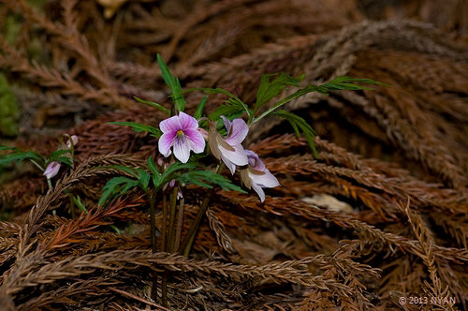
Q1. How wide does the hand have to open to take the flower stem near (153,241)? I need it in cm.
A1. Approximately 0.2 cm.

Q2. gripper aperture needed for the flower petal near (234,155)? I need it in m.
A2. Approximately 0.007 m.

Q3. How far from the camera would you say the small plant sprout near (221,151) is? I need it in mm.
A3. Approximately 242 mm.

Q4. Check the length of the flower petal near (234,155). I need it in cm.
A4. Approximately 1.3 cm.

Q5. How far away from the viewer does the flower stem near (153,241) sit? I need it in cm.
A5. Approximately 25.8 cm.

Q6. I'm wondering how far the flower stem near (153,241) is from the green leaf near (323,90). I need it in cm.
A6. Approximately 9.3 cm.

